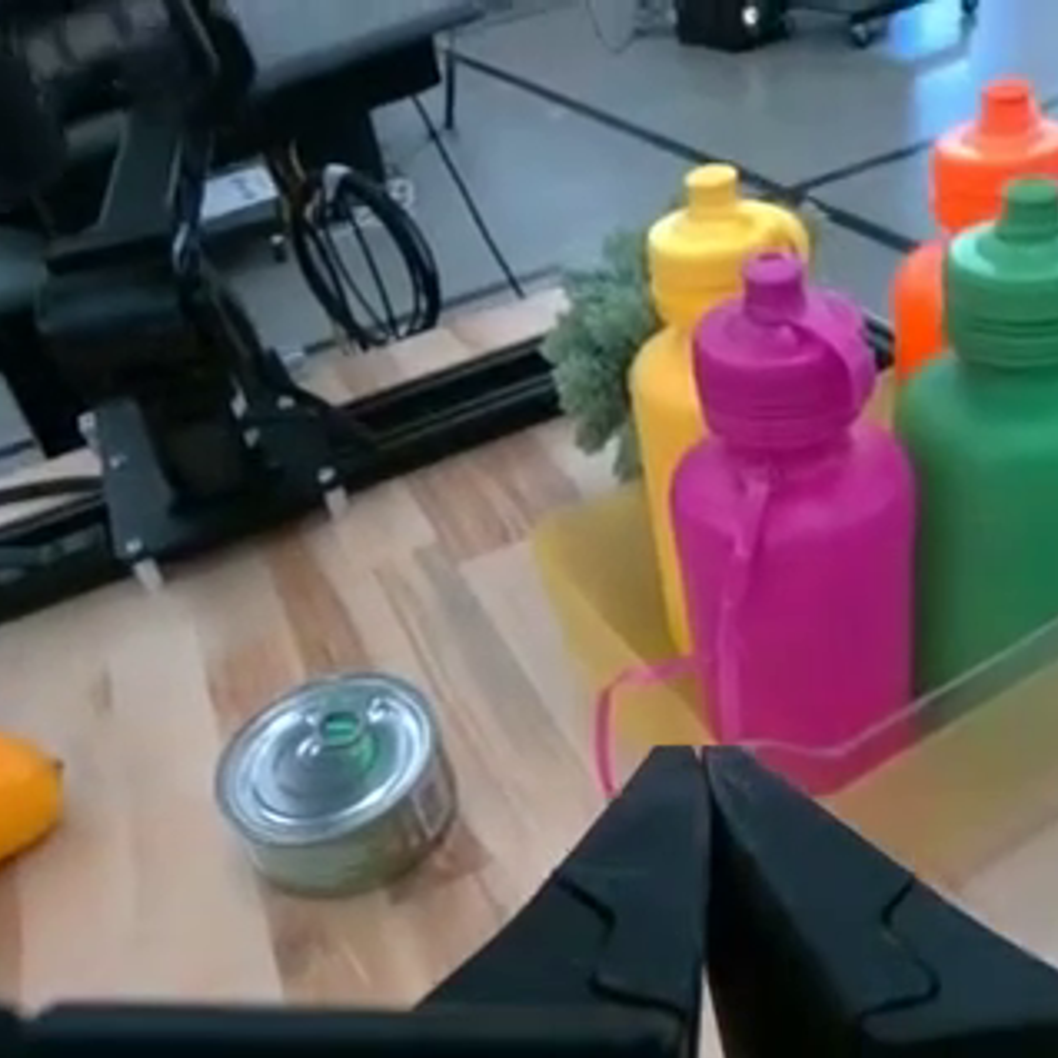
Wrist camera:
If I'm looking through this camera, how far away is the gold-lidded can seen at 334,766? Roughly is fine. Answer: 0.40 m.
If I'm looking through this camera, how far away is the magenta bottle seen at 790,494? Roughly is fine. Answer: 0.30 m.
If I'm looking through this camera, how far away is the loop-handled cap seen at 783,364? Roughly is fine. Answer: 0.28 m.
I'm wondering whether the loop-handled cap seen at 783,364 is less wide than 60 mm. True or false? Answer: True.
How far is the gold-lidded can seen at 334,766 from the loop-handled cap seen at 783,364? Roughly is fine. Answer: 0.23 m.
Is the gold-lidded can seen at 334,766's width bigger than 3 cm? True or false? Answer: True.
